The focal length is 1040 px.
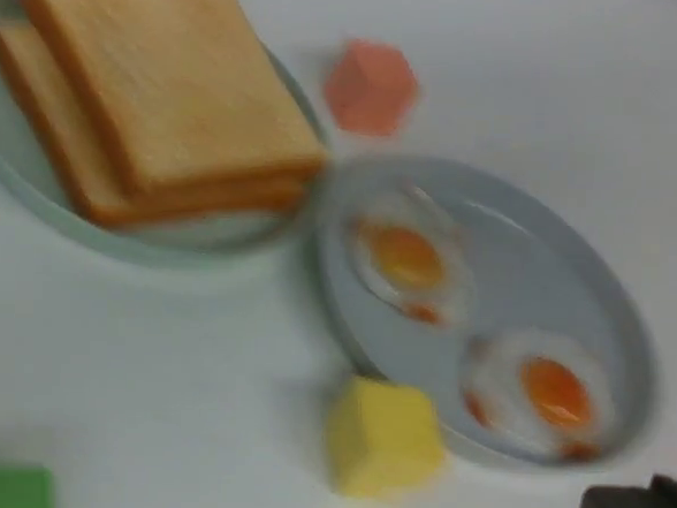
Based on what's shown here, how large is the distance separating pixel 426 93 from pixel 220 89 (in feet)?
0.64

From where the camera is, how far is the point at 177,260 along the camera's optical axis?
0.45 m

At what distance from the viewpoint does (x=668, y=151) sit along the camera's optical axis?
2.420ft

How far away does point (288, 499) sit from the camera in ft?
1.36

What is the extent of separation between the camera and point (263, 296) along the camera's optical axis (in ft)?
1.56

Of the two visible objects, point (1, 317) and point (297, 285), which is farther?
point (297, 285)

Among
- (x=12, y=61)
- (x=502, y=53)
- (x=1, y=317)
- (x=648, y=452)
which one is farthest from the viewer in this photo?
(x=502, y=53)

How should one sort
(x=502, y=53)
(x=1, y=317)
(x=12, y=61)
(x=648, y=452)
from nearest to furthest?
(x=1, y=317) → (x=12, y=61) → (x=648, y=452) → (x=502, y=53)

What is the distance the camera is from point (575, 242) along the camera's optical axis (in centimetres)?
58.7

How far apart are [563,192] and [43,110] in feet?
1.07

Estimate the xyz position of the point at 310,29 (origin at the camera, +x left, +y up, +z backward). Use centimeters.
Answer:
(1.7, 13.4, -63.2)

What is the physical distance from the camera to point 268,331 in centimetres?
46.5

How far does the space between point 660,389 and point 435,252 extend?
129mm

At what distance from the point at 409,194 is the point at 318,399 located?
0.474 feet

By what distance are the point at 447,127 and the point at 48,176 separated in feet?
0.87

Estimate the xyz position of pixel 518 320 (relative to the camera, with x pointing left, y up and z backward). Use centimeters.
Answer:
(-9.2, -3.4, -54.2)

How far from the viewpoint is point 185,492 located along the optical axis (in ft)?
1.29

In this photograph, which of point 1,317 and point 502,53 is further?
point 502,53

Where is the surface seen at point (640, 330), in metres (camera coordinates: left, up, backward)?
(-0.156, -0.040, -0.557)

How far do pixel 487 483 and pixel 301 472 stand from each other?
0.307 feet

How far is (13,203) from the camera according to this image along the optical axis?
442 mm

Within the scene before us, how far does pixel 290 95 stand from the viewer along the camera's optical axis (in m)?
0.51

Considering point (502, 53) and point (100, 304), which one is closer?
point (100, 304)
